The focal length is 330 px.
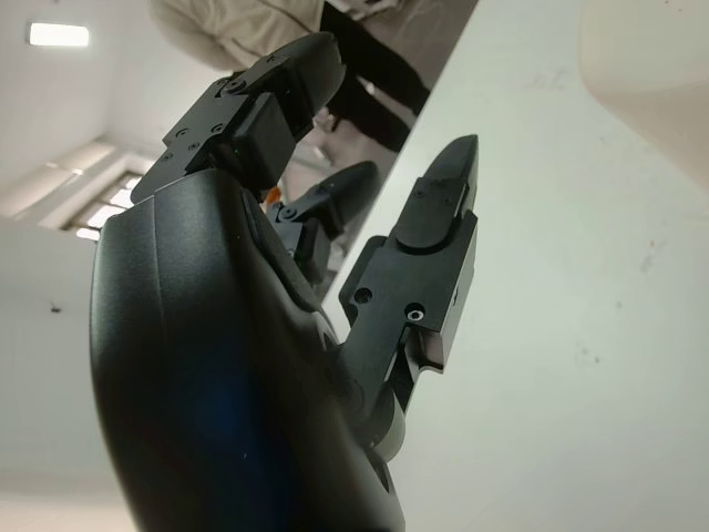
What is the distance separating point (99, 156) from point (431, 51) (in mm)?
3509

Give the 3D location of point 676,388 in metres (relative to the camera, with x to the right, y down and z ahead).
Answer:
(0.192, 0.076, 0.185)

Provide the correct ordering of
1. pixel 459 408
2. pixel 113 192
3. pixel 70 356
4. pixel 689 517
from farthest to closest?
pixel 113 192
pixel 70 356
pixel 459 408
pixel 689 517

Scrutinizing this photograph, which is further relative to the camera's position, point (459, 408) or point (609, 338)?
point (459, 408)

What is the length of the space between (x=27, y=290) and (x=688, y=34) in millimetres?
2874

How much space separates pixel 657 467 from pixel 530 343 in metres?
0.103

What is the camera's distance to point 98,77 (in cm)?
306.3

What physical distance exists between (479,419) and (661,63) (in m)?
0.276

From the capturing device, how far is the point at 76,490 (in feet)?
4.589

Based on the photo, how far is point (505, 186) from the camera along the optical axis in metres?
0.329

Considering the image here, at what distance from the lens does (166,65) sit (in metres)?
3.172

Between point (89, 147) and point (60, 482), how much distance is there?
3382 mm

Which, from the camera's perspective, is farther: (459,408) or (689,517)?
(459,408)

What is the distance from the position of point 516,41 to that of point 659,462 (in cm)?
41.0

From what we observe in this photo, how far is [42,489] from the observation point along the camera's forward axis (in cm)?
133.5

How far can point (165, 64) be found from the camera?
10.370ft

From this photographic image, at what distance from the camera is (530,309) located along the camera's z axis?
27.3cm

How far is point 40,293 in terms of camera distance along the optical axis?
2069mm

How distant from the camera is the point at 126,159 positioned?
377.1 cm

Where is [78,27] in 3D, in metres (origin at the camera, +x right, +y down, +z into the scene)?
(-2.101, -1.806, 2.506)

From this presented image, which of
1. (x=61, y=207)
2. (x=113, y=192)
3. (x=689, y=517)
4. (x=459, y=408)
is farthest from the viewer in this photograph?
(x=113, y=192)

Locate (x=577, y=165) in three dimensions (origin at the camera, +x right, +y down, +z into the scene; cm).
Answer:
(19.3, -7.6, 27.3)

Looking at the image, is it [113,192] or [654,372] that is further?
[113,192]
